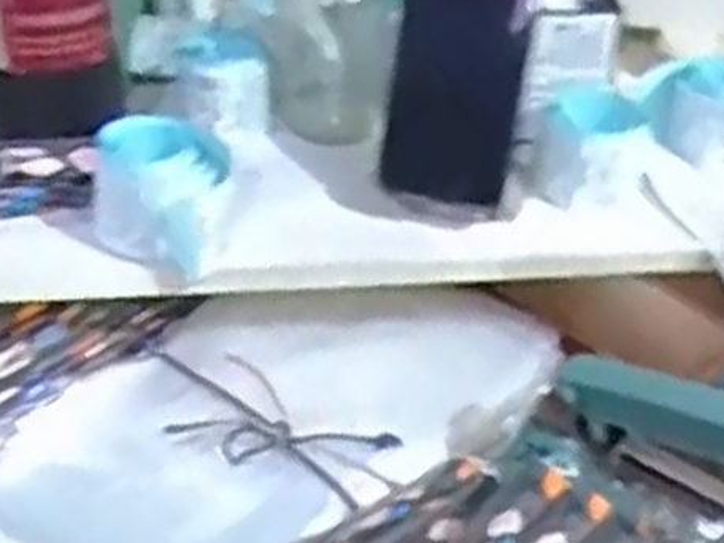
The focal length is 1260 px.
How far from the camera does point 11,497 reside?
67.2 cm

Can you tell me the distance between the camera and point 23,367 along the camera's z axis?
2.447ft

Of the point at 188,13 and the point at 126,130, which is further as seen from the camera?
the point at 188,13

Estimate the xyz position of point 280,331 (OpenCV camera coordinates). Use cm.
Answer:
(-5.0, 3.7, 78.3)

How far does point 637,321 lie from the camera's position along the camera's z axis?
31.81 inches

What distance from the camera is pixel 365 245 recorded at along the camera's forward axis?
2.444 feet

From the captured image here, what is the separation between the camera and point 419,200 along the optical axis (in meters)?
0.741

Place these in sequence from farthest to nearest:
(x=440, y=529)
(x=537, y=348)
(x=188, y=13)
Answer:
(x=188, y=13), (x=537, y=348), (x=440, y=529)

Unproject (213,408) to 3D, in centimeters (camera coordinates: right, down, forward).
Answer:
(-8.4, 7.9, 72.4)

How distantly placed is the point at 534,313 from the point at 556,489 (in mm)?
201

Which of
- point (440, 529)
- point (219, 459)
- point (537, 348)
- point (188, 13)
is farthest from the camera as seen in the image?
point (188, 13)

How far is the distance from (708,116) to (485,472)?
0.280m

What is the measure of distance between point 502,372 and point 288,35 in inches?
10.68

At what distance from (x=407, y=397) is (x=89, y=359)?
0.633 feet

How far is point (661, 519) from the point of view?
0.611 metres

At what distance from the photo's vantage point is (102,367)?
0.761 metres

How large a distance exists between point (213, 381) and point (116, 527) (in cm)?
11.8

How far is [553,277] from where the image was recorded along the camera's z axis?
756 millimetres

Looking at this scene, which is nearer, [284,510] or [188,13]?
[284,510]

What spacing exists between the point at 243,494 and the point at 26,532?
112 mm

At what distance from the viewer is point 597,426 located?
65.0cm

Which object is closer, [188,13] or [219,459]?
[219,459]

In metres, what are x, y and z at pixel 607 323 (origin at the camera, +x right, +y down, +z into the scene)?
(0.159, 0.033, 0.808)
